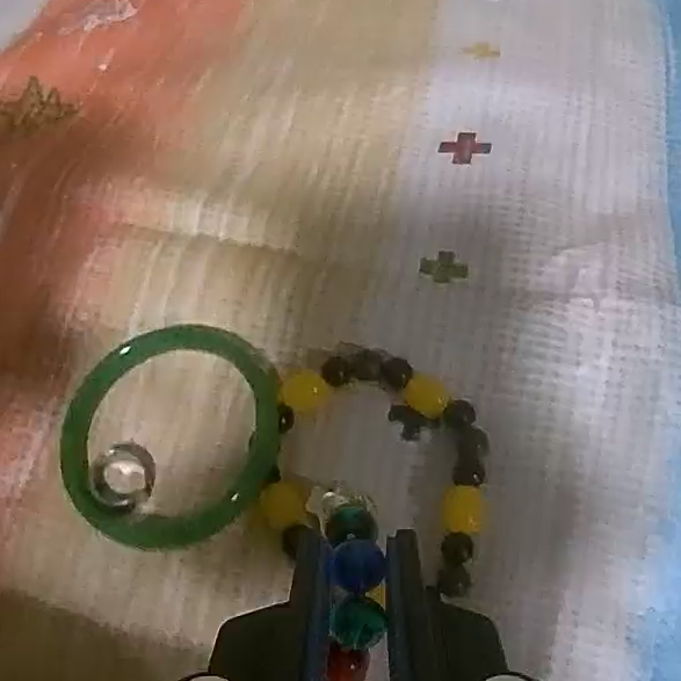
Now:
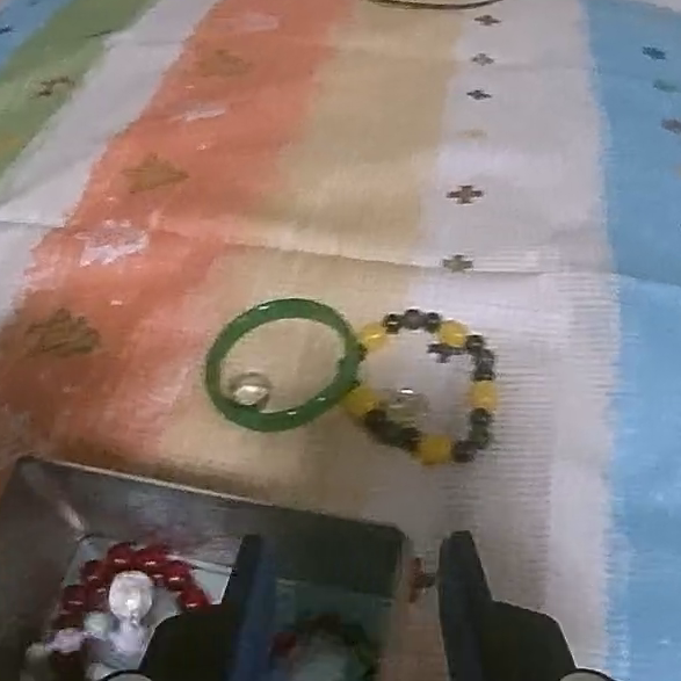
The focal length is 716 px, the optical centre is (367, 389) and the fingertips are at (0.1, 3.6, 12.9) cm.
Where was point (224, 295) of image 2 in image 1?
[100, 310]
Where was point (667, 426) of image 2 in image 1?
out of view
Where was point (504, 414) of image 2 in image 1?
[494, 542]
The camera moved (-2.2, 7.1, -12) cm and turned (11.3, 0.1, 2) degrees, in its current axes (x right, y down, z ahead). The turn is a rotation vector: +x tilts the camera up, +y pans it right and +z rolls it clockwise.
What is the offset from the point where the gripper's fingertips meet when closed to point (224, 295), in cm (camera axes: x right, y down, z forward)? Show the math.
In image 1: (100, 310)
Lens distortion: significant, but it mostly cancels in the depth
With the camera's turn undone = (100, 310) rotated by (-11.3, -0.1, -2) degrees = (99, 461)
Disparity in y = 461 - 295 = 166 px
Pixels from centre = 461 - 389 = 72 px
Depth = (focal length * move down - pixels from centre * move ahead) / disparity = (716 * 7.1 - 72 * (-12)) / 166 = (5083.6 - (-864)) / 166 = 5947.6 / 166 = 35.8 cm
Right of the camera ~ -7.3 cm
Down from the camera ~ -4.8 cm
From the fingertips = (right, down, depth) - fingertips = (-7.3, -4.8, 35.8) - (0.1, 3.6, 12.9) = (-7.4, -8.4, 22.9) cm
Would closing now pinch that exact spot? no
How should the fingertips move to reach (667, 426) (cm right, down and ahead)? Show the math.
In image 1: out of view, so can't triangulate
Estimated depth ~ 30.3 cm
Right of the camera ~ 13.5 cm
Down from the camera ~ 1.7 cm
From the fingertips = (right, down, depth) - fingertips = (13.5, 1.7, 30.3) - (0.1, 3.6, 12.9) = (13.4, -1.9, 17.4) cm
Would closing now pinch that exact spot? no
